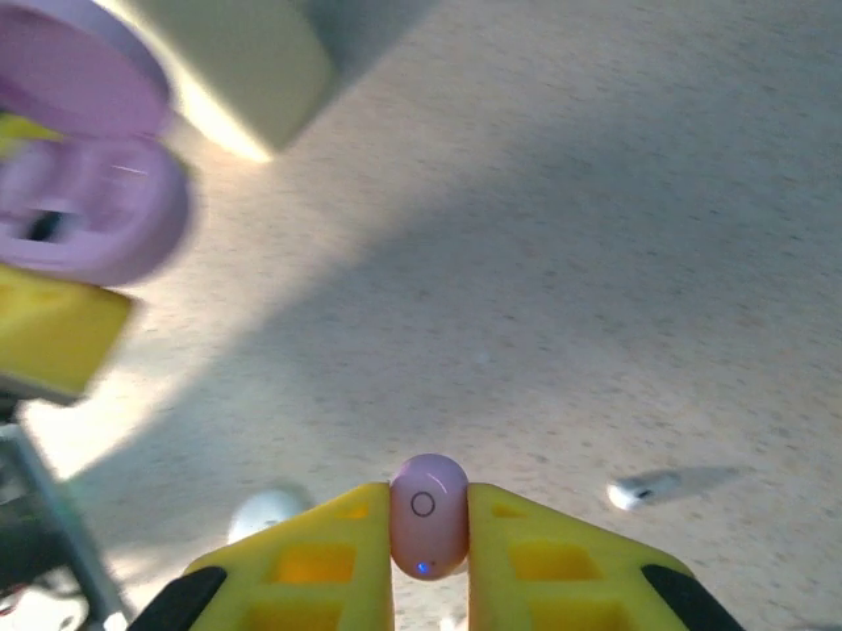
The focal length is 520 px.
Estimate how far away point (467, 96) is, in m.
0.41
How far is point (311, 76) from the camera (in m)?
0.45
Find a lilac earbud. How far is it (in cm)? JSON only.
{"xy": [428, 512], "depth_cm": 8.6}
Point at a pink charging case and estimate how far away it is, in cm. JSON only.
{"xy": [95, 200], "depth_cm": 12.3}
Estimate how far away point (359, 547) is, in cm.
6.8
